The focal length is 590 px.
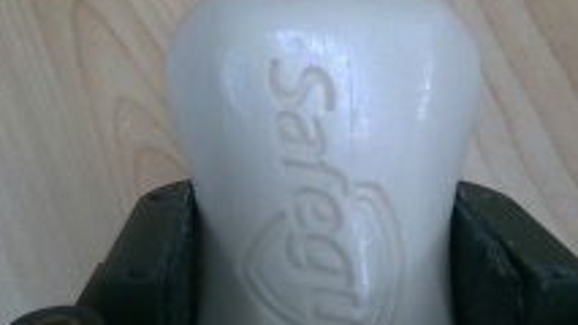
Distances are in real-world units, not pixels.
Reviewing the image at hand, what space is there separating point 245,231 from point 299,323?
0.015 meters

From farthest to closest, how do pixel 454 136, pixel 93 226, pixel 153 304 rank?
pixel 93 226 > pixel 454 136 > pixel 153 304

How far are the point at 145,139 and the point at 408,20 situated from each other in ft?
0.309

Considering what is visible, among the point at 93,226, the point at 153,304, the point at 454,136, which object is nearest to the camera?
the point at 153,304

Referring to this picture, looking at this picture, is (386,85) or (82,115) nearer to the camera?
(386,85)

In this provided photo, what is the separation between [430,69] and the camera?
0.086 meters

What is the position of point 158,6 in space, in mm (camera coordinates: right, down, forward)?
(-36, -43, 165)

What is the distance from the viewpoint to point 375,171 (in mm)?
84

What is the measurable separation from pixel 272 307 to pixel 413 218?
0.079 ft

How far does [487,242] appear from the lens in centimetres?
8.2

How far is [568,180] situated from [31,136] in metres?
0.145

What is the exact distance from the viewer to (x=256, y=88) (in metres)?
0.083

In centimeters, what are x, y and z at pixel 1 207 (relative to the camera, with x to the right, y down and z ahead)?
(-7.9, 1.2, 15.9)

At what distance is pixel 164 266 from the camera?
7.3 centimetres

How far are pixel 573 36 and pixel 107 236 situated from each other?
5.40 inches

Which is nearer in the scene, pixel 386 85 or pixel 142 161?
pixel 386 85

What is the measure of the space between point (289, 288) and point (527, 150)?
102 mm

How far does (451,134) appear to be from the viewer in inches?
3.53

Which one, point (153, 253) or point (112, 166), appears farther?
point (112, 166)

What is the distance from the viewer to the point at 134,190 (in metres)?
0.159

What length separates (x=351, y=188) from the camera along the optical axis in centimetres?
8.3

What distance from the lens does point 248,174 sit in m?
0.084

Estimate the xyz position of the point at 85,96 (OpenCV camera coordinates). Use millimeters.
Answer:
(-56, -18, 162)
